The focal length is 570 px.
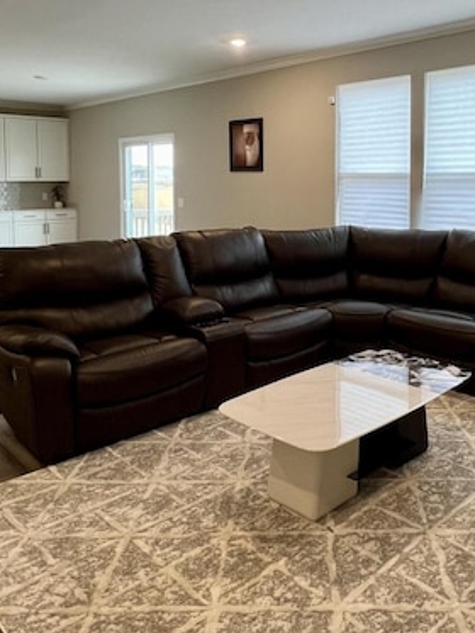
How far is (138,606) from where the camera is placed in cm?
211

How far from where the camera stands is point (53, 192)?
30.9 feet

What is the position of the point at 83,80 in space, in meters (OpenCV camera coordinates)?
(-1.86, -2.95, 6.67)

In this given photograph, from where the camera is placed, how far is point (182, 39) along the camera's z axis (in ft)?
15.2

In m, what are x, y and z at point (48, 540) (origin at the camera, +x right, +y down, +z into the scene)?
(-0.71, 0.81, 2.48)

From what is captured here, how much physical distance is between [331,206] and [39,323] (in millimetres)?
3041

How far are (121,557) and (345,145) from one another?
402 centimetres

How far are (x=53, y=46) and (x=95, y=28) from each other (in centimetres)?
84

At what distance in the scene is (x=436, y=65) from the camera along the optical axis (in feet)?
14.0

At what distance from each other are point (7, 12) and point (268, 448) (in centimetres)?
352

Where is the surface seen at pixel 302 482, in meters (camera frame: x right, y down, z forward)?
(0.29, 0.64, 2.52)

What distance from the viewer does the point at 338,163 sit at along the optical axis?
5.21 meters

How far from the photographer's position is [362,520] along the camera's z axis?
2487 millimetres

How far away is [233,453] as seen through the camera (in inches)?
121

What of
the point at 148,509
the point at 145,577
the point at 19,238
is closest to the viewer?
the point at 145,577

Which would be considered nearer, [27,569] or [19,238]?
[27,569]

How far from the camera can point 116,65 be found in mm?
5745

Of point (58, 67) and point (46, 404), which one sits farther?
point (58, 67)

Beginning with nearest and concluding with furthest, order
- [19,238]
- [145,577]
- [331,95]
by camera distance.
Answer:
[145,577]
[331,95]
[19,238]

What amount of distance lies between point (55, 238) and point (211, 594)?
792 centimetres

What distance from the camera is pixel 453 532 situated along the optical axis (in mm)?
2380

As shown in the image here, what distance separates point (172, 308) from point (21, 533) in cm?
158
